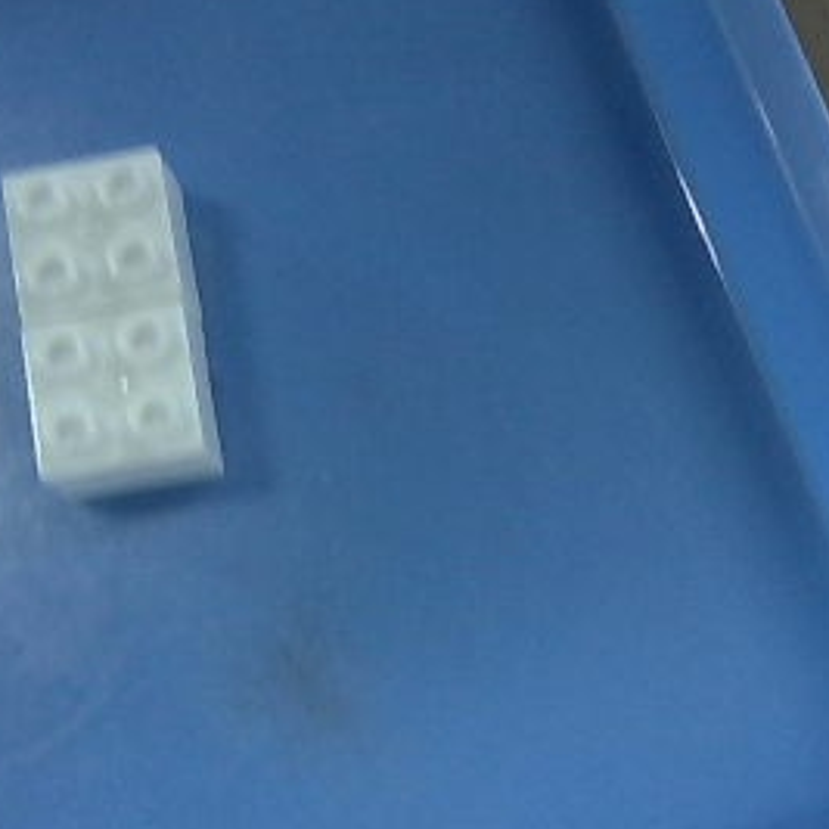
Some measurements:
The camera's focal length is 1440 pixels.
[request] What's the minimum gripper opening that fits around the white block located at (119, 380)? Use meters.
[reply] 0.035 meters
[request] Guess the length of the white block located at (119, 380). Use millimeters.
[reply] 67 millimeters
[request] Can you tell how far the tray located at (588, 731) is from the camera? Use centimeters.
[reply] 28.9 centimeters
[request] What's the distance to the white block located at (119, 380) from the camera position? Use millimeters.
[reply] 281 millimeters
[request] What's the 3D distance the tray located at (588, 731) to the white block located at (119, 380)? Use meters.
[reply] 0.115 meters
